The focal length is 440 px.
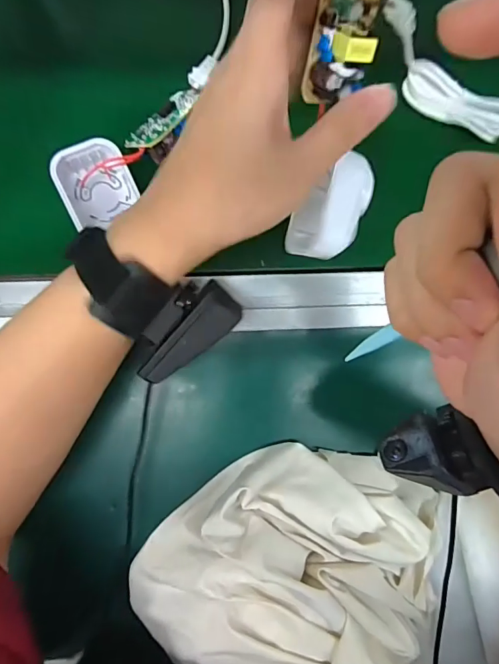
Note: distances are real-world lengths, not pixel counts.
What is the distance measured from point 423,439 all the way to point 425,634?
20.9cm

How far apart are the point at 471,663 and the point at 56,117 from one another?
0.552 metres

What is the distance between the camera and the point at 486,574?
0.980 feet

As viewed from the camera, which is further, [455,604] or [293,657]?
[455,604]

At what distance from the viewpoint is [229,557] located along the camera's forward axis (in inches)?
10.58

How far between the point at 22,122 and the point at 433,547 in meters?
0.454

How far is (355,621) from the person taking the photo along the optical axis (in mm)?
275

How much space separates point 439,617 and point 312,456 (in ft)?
0.504

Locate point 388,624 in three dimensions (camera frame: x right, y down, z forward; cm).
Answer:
(9.7, 20.3, 28.3)

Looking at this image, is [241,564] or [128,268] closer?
[128,268]

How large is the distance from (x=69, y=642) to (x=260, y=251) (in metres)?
0.325

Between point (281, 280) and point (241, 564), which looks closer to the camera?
point (241, 564)

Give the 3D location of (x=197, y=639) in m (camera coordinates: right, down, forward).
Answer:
(-0.034, 0.206, 0.276)

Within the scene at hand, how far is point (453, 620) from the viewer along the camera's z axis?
312 mm

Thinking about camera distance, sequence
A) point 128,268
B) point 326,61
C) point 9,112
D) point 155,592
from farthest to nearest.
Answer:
point 9,112, point 155,592, point 326,61, point 128,268

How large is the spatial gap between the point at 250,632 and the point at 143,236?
10.22 inches

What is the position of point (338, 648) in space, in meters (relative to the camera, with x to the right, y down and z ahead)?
(0.059, 0.212, 0.272)

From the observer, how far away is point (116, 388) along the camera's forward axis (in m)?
0.331

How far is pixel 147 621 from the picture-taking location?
290 mm

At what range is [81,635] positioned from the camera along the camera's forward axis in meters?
0.318

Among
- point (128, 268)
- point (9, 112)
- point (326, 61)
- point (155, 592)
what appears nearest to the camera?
point (128, 268)

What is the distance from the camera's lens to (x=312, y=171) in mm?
232

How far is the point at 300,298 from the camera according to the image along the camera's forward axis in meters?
0.329
